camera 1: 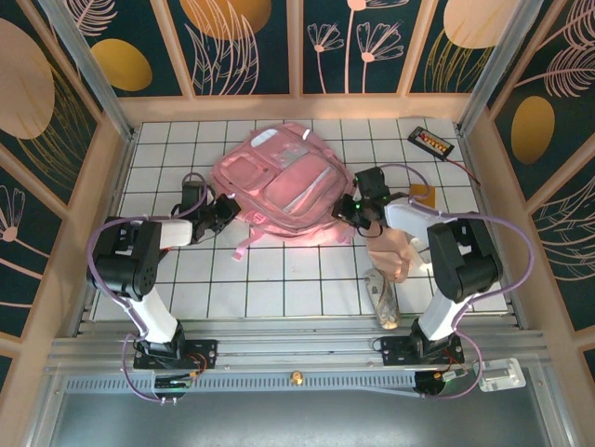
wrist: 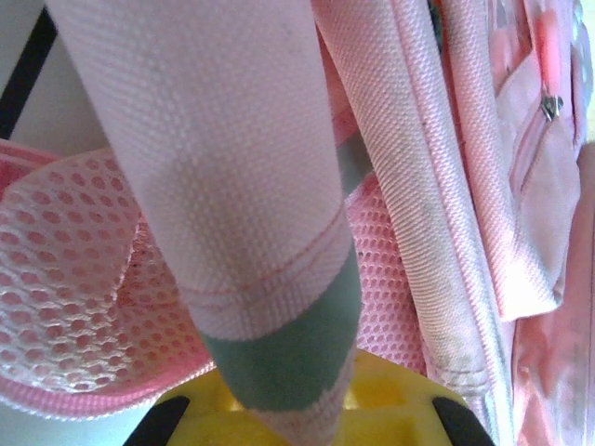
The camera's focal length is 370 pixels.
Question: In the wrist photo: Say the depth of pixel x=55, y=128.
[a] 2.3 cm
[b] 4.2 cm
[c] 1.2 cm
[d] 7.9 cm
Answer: d

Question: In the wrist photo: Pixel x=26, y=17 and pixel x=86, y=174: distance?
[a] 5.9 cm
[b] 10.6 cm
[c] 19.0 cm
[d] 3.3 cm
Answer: d

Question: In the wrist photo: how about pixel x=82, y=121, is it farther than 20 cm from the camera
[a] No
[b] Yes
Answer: a

